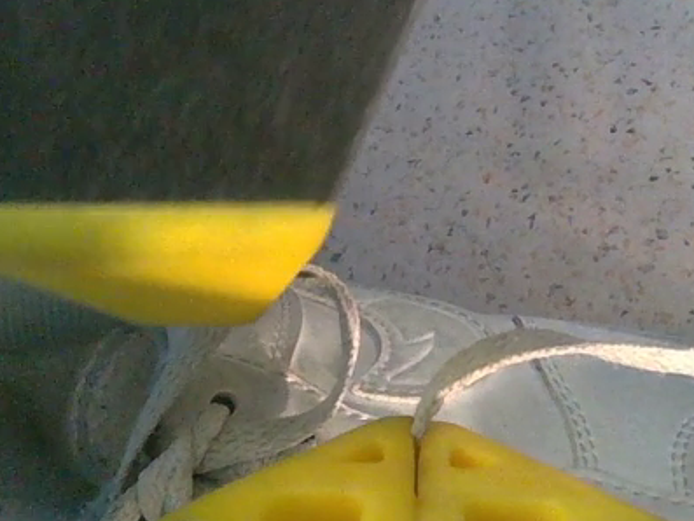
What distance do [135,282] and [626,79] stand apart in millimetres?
188

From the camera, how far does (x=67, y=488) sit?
16.8cm

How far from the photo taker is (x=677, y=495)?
11.4 cm

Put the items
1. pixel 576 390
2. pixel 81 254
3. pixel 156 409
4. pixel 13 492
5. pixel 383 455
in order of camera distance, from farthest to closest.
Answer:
pixel 13 492 > pixel 576 390 > pixel 156 409 > pixel 383 455 > pixel 81 254

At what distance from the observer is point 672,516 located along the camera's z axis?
0.362ft

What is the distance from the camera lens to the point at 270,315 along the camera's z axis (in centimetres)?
13.5

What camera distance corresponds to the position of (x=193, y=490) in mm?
105

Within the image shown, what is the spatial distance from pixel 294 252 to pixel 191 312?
0.069ft

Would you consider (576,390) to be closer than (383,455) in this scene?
No

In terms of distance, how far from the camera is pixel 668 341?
174mm

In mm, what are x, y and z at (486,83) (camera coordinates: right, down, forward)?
(49, -62, 232)

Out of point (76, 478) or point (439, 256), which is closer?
point (76, 478)

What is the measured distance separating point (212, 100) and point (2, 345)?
6.05 inches

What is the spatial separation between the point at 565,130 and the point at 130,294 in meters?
0.174

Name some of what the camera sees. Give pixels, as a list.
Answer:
- lace (645, 359)

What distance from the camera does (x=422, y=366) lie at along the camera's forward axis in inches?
5.31

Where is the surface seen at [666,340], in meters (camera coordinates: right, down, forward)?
(0.086, 0.021, 0.176)

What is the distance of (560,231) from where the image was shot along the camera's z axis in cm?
20.2
